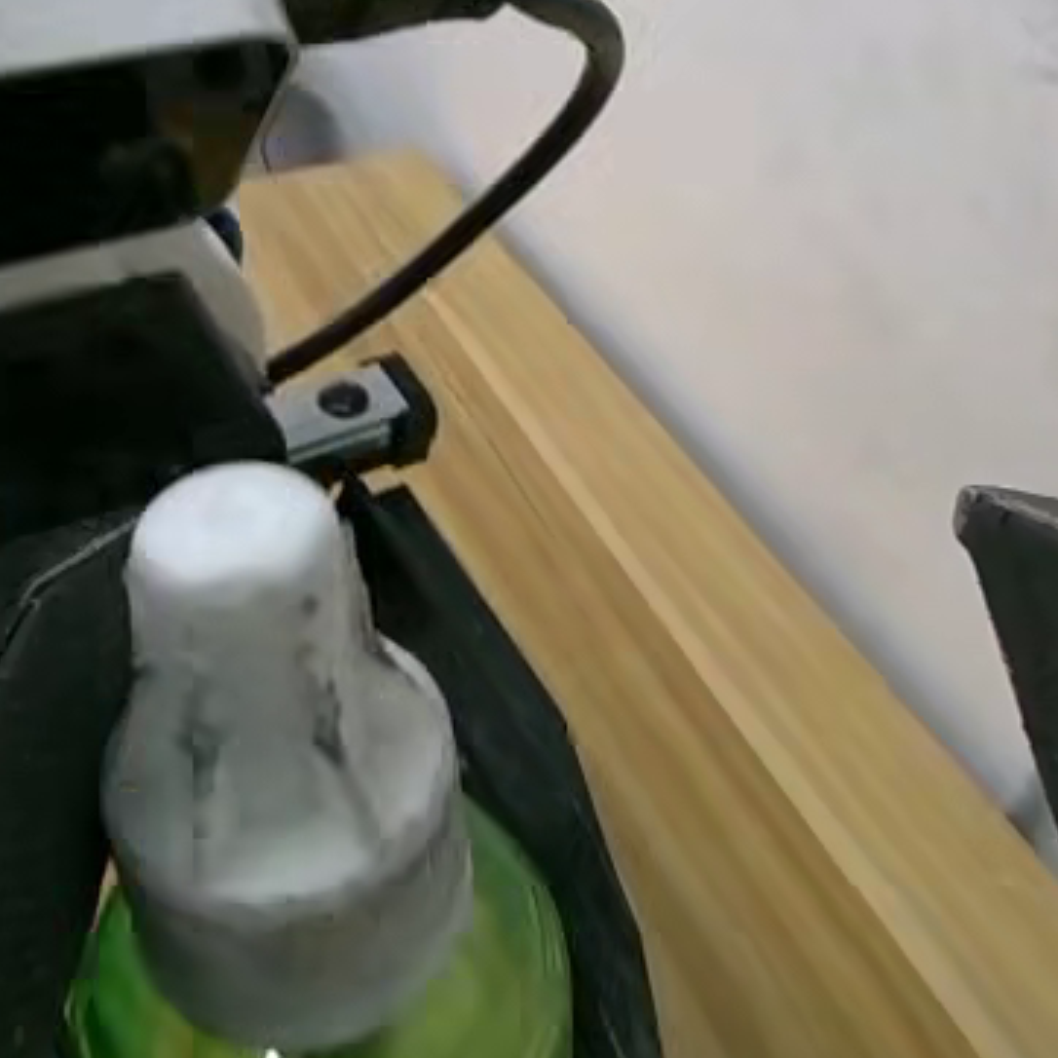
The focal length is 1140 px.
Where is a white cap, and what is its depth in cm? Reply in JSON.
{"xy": [282, 799], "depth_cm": 7.7}
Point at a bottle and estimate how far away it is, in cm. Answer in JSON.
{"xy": [320, 945], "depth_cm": 7.8}
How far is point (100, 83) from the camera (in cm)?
8.6
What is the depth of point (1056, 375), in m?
0.289
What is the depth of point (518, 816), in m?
0.115
